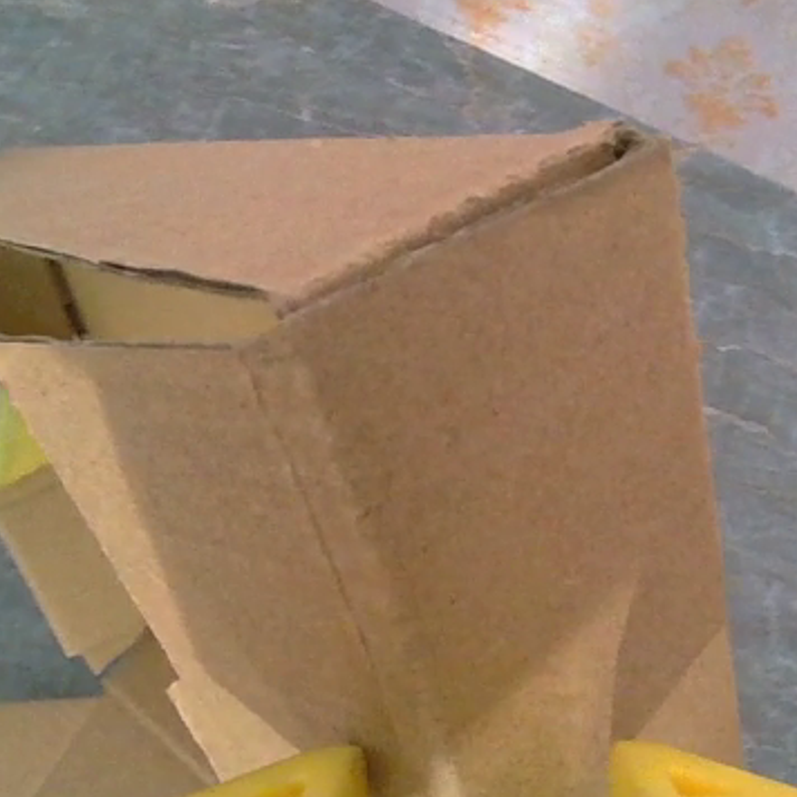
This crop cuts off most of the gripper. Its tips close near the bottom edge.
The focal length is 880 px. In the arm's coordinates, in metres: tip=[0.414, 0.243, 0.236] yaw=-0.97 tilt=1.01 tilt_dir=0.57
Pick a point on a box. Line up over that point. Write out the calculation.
Box: pixel (475, 417)
Going straight down, the gripper lands at: (487, 783)
Offset right in the picture ~ -0.003 m
Offset up in the picture ~ 0.023 m
Picture right, in the arm's axes = (cos(yaw), sin(yaw)) = (cos(-0.97), sin(-0.97)) = (0.565, -0.825)
Picture up, in the arm's axes = (-sin(yaw), cos(yaw)) = (0.825, 0.565)
Move = offset right * picture right + offset up * picture up = -0.003 * (0.565, -0.825) + 0.023 * (0.825, 0.565) = (0.017, 0.015) m
Goal = tip + move = (0.414, 0.243) + (0.017, 0.015) = (0.431, 0.258) m
Distance to move = sqrt(0.017**2 + 0.015**2) = 0.023 m
Already lined up (within 0.02 m)? 0.023 >= 0.02, so no
